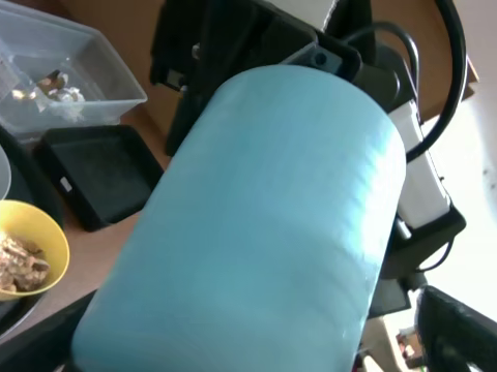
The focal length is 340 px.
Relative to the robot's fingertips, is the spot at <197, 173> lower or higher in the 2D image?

Higher.

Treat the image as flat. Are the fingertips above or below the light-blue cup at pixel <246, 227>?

Below.

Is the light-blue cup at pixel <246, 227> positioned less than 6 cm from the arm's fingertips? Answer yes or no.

Yes.

